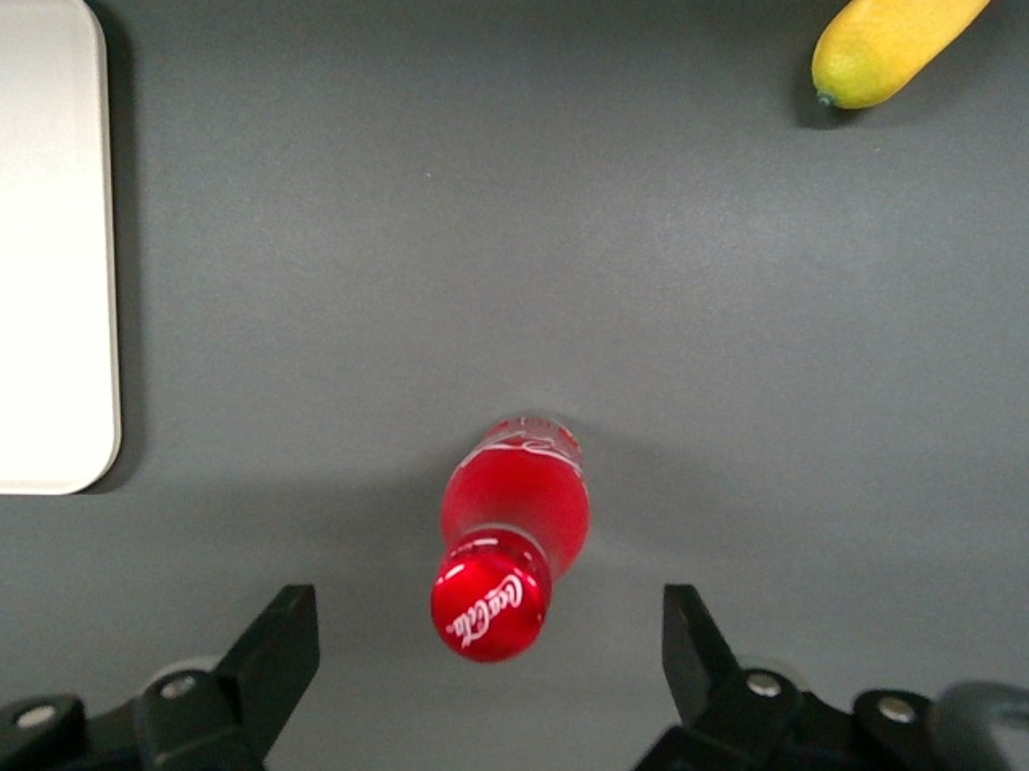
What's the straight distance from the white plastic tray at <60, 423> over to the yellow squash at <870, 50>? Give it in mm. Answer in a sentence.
The distance separating the white plastic tray at <60, 423> and the yellow squash at <870, 50> is roughly 439 mm.
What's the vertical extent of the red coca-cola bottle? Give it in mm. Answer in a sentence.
The red coca-cola bottle rises 189 mm from the work surface.
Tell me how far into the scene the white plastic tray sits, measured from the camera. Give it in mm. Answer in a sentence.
The distance between the camera and the white plastic tray comes out to 332 mm.
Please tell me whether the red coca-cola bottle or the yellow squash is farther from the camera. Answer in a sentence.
Of the red coca-cola bottle and the yellow squash, the one sitting further away is the yellow squash.
